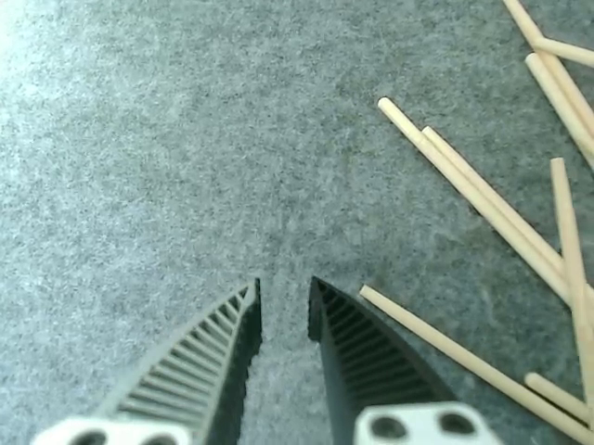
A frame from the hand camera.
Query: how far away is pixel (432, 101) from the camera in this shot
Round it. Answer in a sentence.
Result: The z-distance from the camera to pixel (432, 101) is 19 cm.
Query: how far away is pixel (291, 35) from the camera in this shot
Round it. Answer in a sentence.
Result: The z-distance from the camera to pixel (291, 35) is 20 cm.
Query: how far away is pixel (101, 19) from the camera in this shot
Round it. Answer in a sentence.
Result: The z-distance from the camera to pixel (101, 19) is 22 cm.
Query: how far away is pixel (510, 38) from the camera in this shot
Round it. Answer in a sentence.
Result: The z-distance from the camera to pixel (510, 38) is 19 cm.
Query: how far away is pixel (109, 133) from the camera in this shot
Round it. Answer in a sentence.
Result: The z-distance from the camera to pixel (109, 133) is 20 cm.
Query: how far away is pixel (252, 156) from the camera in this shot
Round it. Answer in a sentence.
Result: The z-distance from the camera to pixel (252, 156) is 19 cm.
